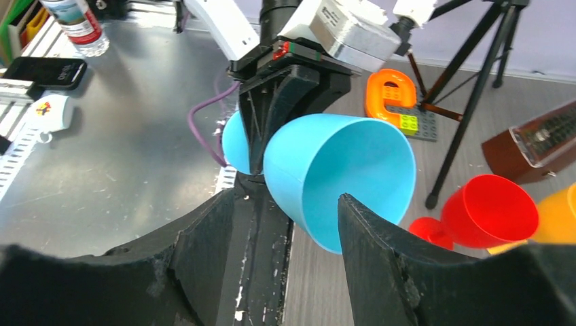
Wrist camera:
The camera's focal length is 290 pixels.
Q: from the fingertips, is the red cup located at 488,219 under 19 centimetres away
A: No.
